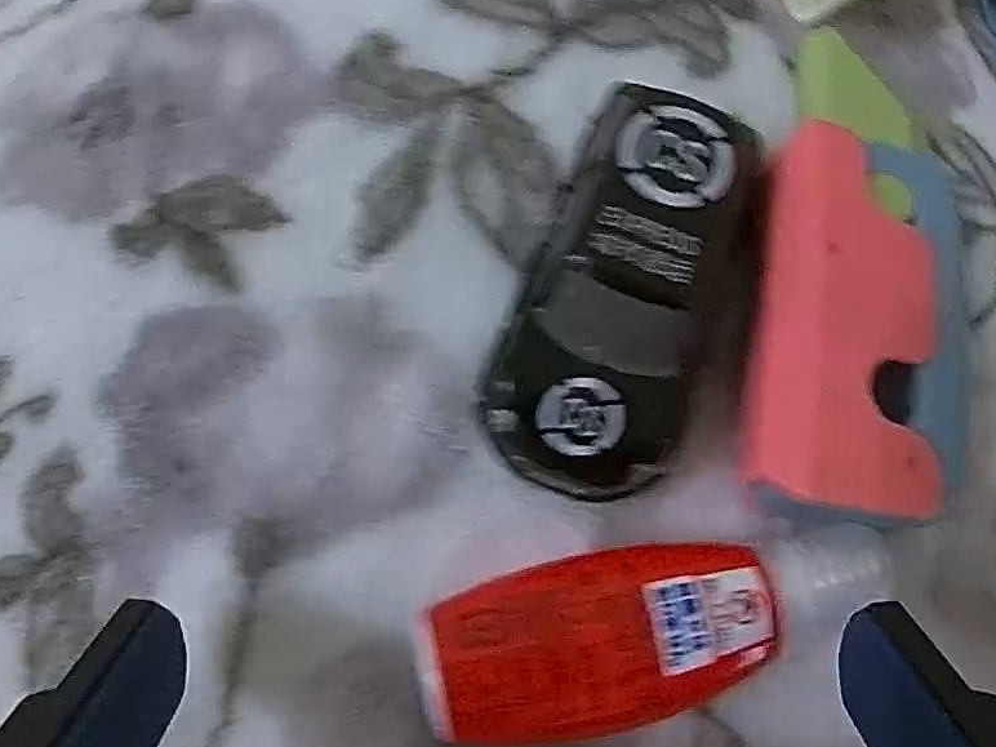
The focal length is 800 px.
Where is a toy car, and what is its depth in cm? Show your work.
Position in the image: (592, 367)
Edge pixels: (548, 486), (706, 106)
Size in the image = sqrt((706 - 548)^2 + (486 - 106)^2) = 412 px
Real size ≈ 6.6 cm
Depth = focal length * real size / size in the image = 800 * 6.6 / 412 = 12.8 cm
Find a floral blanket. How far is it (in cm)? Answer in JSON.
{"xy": [27, 198], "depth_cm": 14.2}
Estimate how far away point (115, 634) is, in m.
0.094
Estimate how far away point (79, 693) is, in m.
0.082
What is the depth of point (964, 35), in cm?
16.4
